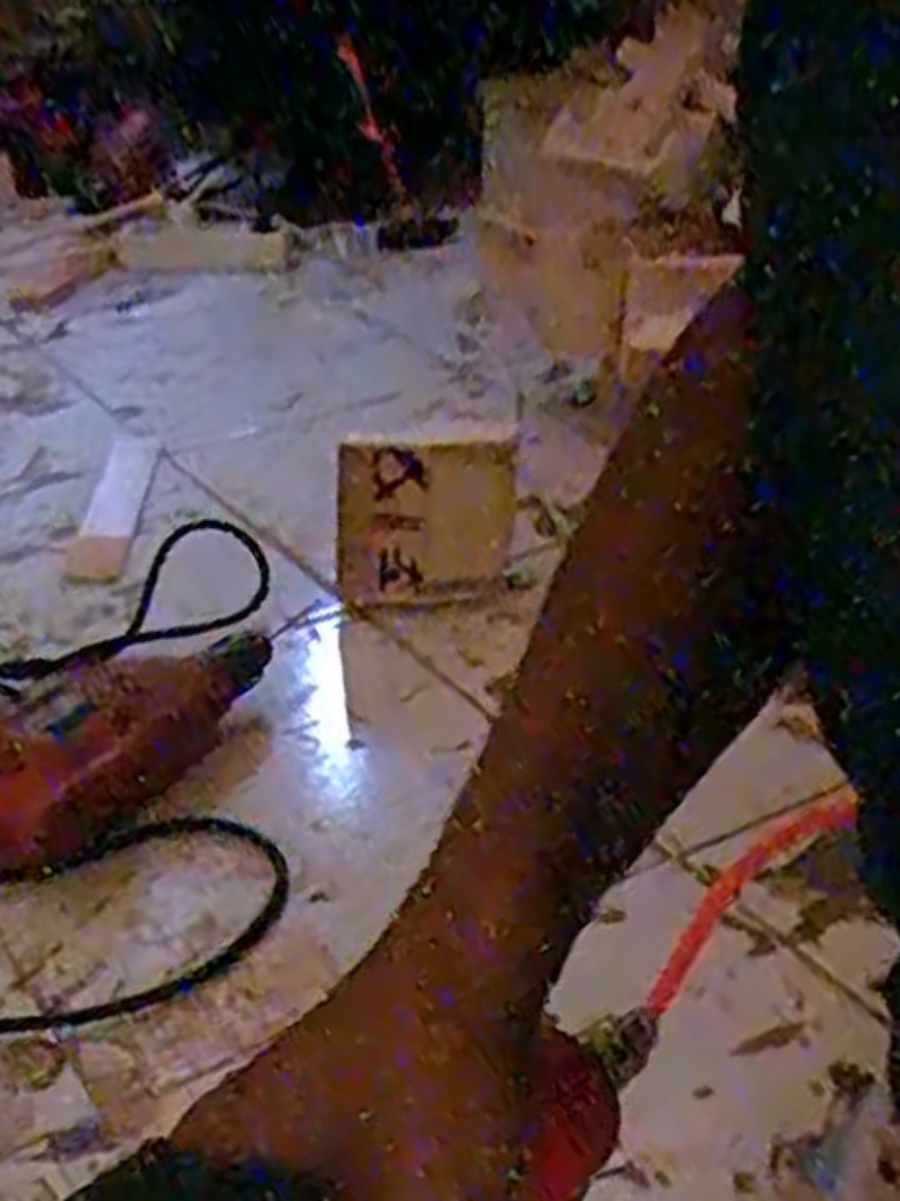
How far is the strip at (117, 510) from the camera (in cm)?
100.5
